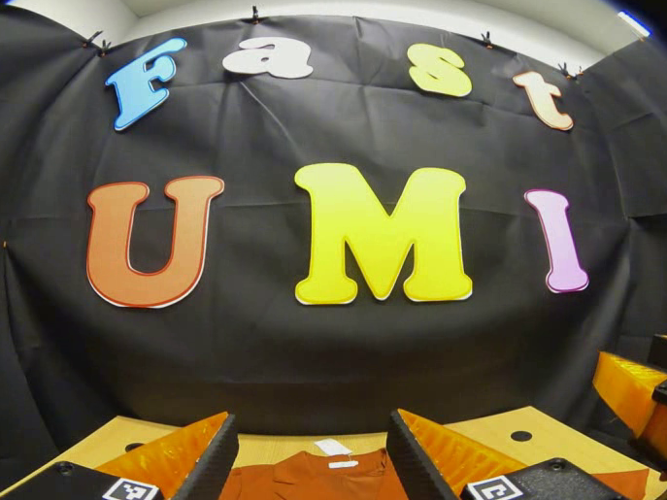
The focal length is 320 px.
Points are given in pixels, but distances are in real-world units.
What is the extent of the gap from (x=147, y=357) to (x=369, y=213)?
1.840 ft

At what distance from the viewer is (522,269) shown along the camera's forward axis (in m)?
0.607

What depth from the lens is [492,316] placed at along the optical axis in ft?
1.892

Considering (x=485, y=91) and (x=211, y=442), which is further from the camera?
(x=485, y=91)

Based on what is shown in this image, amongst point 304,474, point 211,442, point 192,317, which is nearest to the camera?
point 211,442

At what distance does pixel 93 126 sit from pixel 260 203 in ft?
1.914

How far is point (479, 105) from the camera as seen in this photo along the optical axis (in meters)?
0.698

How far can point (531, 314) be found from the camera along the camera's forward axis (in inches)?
23.19

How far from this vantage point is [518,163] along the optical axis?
0.677m

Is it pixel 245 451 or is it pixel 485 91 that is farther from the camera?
pixel 485 91

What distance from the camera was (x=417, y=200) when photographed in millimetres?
612

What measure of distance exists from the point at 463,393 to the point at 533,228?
46.5 cm

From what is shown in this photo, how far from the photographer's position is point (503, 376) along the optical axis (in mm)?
591

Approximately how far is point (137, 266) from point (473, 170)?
767 mm

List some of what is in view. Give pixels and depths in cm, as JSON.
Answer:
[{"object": "wooden table", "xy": [524, 428], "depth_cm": 48.3}]

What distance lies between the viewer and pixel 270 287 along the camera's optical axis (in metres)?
0.557

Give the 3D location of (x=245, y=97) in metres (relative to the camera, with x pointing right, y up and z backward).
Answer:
(-0.199, 0.421, -0.640)

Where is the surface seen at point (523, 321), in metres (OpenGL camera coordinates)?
(0.429, -0.165, -0.584)
